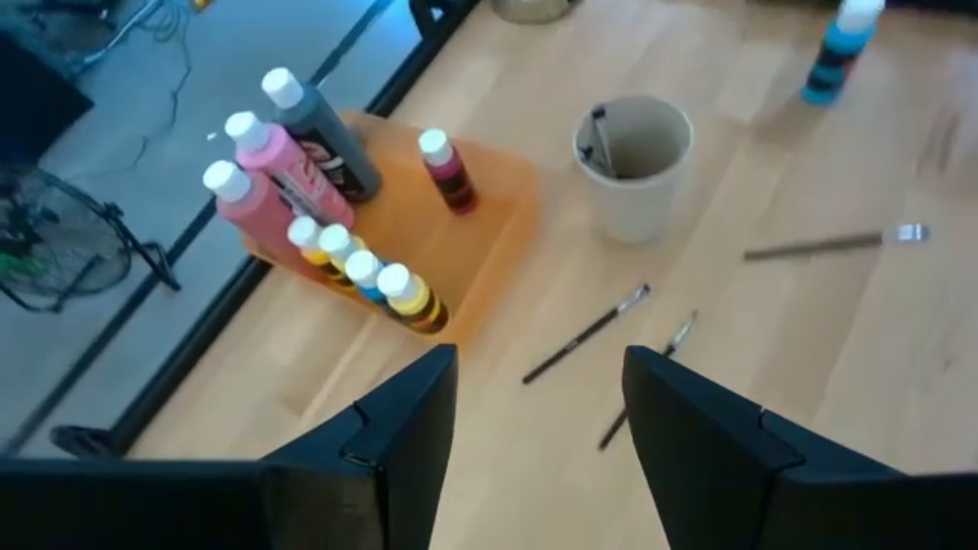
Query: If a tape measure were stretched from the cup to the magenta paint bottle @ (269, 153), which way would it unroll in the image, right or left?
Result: left
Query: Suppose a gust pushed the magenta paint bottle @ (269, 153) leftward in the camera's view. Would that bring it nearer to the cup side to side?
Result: no
